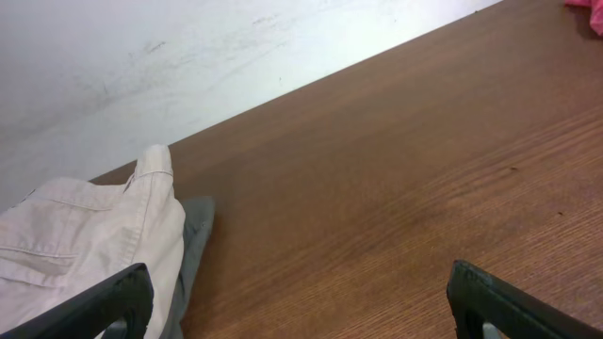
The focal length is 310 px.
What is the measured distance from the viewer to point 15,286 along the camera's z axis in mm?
273

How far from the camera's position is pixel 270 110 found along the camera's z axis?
582 millimetres

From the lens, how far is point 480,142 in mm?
347

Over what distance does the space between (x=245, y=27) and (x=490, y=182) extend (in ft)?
1.495

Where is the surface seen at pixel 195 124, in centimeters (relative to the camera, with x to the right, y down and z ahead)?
(-21.1, -8.8, 59.9)

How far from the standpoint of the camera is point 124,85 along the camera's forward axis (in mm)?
524

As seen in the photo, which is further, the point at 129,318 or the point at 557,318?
the point at 129,318

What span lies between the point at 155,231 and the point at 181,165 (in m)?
0.258

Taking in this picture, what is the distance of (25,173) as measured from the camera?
0.548 metres

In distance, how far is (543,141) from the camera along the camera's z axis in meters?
0.320

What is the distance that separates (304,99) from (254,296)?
0.389 meters

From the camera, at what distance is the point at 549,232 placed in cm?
24.4

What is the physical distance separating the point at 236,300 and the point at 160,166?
6.35 inches

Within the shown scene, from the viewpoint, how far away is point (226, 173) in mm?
455

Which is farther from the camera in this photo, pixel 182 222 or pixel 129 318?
pixel 182 222

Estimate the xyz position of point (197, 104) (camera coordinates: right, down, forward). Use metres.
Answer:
(-0.201, -0.123, 0.581)

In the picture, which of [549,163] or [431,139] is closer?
[549,163]

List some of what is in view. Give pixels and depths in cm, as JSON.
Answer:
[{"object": "white wall", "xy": [188, 56], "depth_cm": 53.4}, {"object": "folded grey garment", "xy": [193, 234], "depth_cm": 34.3}]
